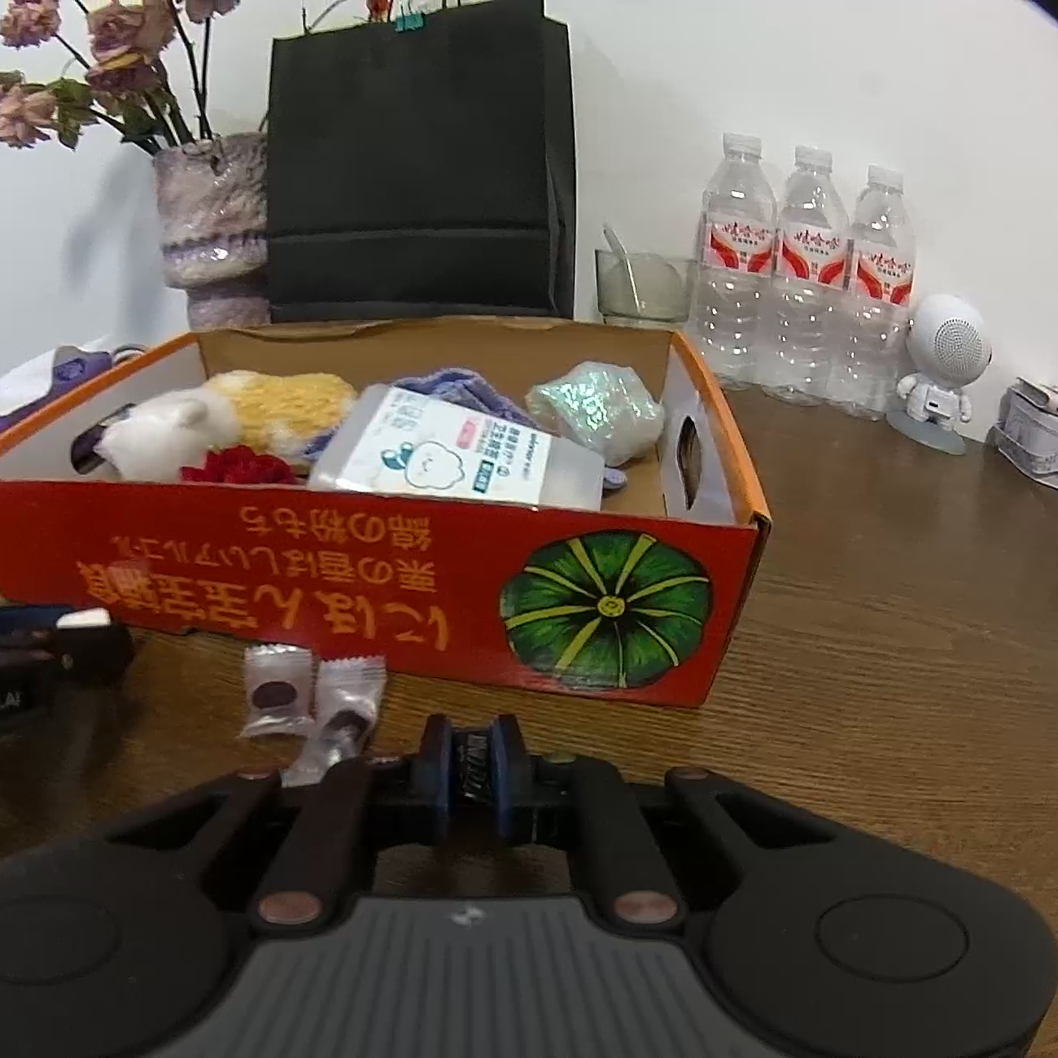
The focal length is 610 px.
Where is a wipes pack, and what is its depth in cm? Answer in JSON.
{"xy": [461, 456], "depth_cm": 17.7}
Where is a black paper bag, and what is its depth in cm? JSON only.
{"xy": [420, 163], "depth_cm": 38.3}
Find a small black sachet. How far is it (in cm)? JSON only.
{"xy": [471, 758], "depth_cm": 12.6}
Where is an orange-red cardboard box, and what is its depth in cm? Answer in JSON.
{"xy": [387, 595], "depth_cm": 17.8}
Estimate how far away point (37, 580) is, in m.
0.217
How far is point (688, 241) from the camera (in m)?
0.447
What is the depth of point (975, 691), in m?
0.180
